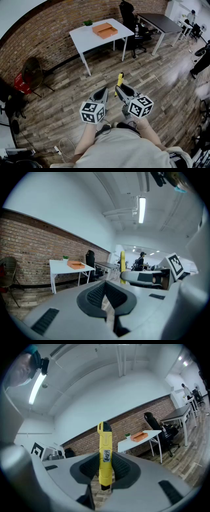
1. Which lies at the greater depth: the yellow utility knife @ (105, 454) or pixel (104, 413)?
Pixel (104, 413) is more distant.
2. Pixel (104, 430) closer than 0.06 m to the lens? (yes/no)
no
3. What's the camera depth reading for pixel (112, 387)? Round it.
It's about 1.4 m away.
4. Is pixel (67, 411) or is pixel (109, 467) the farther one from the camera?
That would be pixel (67, 411).
